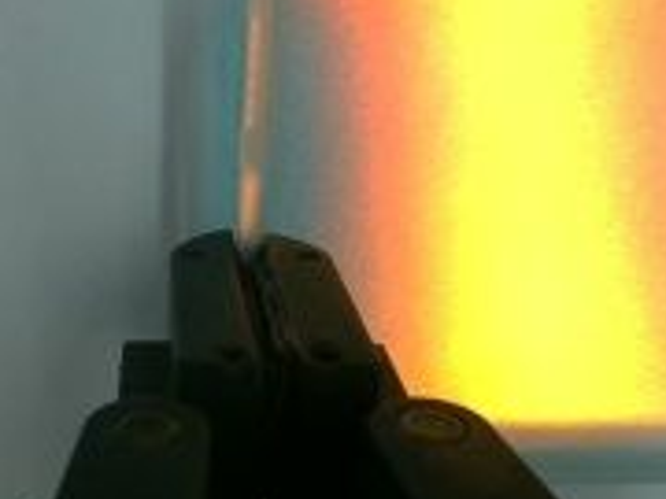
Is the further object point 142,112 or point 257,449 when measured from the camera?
point 142,112

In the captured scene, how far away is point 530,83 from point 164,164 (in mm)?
46

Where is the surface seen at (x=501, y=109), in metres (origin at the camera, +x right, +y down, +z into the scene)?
(0.019, -0.016, 0.097)

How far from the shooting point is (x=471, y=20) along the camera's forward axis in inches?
3.66

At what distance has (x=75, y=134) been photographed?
0.102 metres

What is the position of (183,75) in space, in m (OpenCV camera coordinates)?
(-0.020, -0.023, 0.106)

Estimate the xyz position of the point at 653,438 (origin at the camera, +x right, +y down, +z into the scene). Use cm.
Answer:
(3.9, 2.4, 11.0)

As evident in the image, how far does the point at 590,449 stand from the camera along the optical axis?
0.107 m

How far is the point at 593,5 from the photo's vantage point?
0.315 ft

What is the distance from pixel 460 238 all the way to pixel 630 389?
0.030 metres

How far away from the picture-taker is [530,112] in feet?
0.323

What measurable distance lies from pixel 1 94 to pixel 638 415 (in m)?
0.090

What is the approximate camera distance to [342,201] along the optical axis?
9.4cm

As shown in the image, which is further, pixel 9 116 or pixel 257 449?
pixel 9 116

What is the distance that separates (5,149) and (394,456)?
6.6cm

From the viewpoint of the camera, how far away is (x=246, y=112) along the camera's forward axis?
0.297ft

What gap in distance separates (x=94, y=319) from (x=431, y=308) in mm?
45

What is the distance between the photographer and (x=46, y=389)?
0.106 m

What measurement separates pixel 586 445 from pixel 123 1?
0.266 ft

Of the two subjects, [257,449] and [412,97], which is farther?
[412,97]

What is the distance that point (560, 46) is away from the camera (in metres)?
0.097
